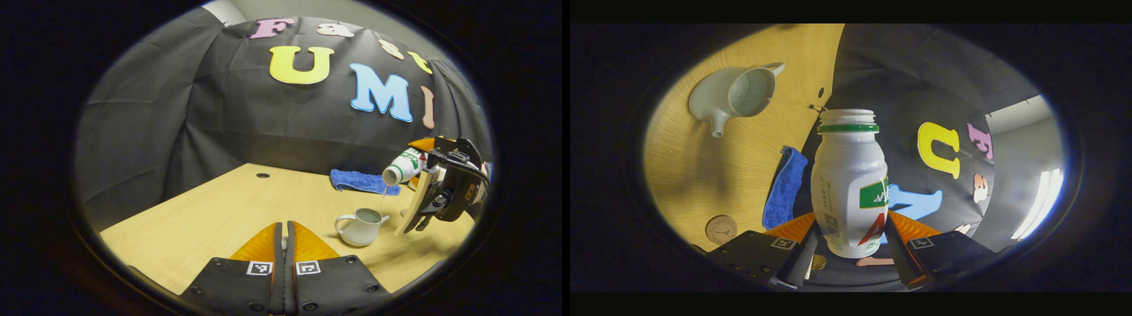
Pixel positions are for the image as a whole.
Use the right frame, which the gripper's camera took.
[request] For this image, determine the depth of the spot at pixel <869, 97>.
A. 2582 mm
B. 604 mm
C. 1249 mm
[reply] B
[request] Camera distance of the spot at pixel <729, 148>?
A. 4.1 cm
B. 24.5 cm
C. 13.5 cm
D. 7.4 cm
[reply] C
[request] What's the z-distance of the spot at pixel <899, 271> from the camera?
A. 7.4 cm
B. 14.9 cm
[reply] A
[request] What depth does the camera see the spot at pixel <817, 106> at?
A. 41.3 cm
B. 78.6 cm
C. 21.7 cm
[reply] A
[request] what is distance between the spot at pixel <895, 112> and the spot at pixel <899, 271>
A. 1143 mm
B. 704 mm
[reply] B
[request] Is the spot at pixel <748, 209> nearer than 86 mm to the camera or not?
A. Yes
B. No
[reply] B
